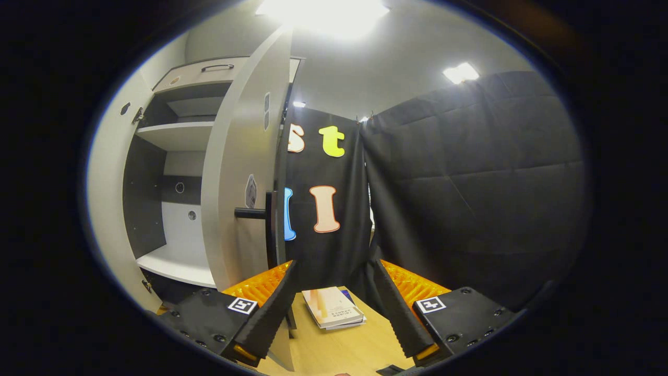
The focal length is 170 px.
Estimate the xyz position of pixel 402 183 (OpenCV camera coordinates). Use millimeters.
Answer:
(367, -52, 841)

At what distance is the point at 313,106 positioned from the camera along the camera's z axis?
3.753ft

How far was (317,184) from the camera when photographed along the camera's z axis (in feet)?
3.041

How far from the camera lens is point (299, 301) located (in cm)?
63.5

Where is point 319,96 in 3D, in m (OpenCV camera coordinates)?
(-0.125, -0.885, 1.153)

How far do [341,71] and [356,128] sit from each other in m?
0.696

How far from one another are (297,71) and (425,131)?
27.72 inches

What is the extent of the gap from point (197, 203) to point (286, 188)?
43.2 centimetres

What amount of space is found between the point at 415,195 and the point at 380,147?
0.428 m

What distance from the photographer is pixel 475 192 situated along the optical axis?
1.662ft

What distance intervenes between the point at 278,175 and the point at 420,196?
0.687 meters

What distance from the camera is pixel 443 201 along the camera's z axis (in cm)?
63.7

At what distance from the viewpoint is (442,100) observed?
626 mm

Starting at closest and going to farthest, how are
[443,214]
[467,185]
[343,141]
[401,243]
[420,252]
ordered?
[467,185], [443,214], [420,252], [401,243], [343,141]

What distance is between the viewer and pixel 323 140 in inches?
40.37

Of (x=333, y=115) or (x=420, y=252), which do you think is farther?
(x=333, y=115)

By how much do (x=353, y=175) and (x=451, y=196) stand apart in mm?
633

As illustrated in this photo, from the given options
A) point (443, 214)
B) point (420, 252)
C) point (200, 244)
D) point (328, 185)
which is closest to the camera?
point (200, 244)

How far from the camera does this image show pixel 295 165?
87.5cm

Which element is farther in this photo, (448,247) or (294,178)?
(294,178)

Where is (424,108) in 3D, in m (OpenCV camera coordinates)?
(0.508, -0.535, 0.731)

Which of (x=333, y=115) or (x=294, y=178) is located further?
(x=333, y=115)

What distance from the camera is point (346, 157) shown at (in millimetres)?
1090
